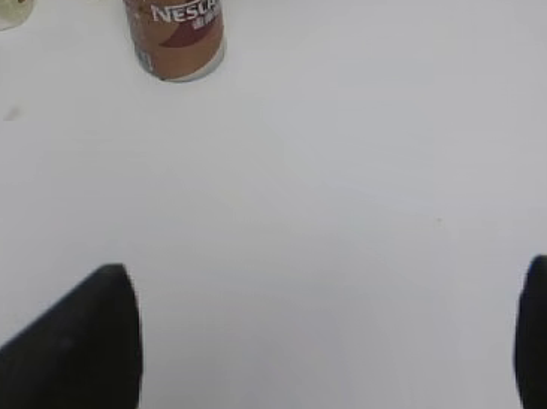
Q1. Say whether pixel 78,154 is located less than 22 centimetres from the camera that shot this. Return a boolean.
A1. false

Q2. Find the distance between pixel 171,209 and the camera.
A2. about 40.7 centimetres

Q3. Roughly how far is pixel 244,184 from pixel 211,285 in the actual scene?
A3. about 6.4 centimetres

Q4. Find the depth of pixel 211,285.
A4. about 38.2 centimetres

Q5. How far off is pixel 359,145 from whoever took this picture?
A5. about 42.7 centimetres

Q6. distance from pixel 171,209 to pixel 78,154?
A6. about 6.7 centimetres

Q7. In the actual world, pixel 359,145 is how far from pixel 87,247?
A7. about 16.0 centimetres

